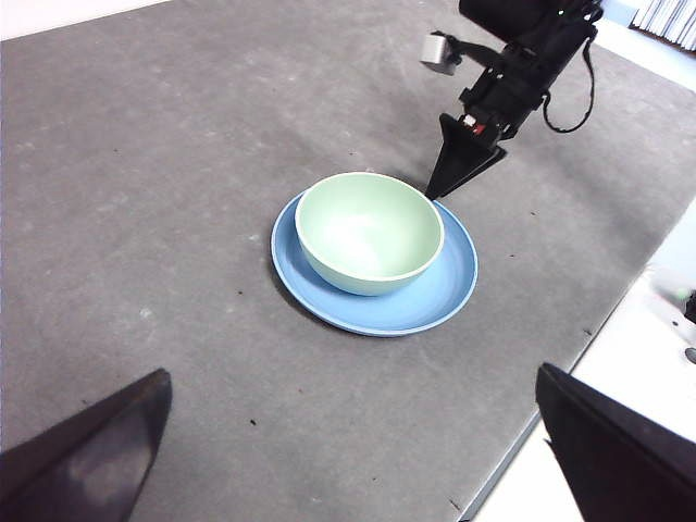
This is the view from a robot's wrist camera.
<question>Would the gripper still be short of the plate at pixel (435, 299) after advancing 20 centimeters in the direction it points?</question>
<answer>Yep.</answer>
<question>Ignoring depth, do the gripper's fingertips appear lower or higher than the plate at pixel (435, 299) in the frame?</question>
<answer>Lower.</answer>
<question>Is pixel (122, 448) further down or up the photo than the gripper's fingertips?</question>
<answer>Down.</answer>
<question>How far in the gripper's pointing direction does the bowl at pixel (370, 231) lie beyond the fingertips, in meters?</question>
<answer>0.389 meters.</answer>
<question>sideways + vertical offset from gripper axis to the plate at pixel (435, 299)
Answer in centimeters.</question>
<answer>7.3 centimeters to the right, 12.4 centimeters down.</answer>
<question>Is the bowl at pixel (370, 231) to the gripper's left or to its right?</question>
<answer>Right.</answer>
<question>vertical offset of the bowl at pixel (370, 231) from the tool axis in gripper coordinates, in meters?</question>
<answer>0.080 meters down.</answer>
